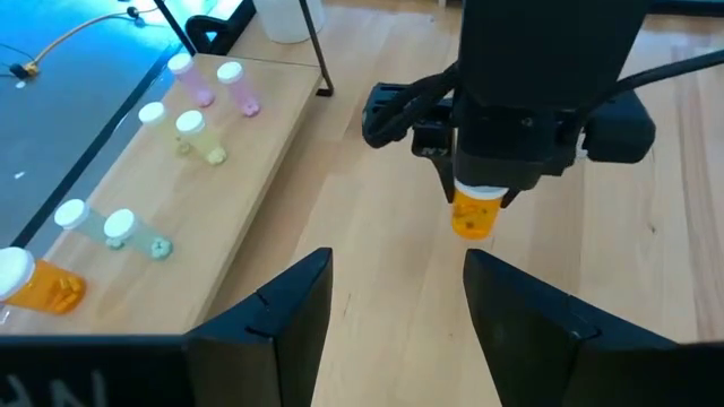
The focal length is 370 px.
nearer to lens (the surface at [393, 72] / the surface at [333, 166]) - The surface at [333, 166]
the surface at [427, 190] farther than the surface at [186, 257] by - 2 inches
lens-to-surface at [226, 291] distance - 15 inches
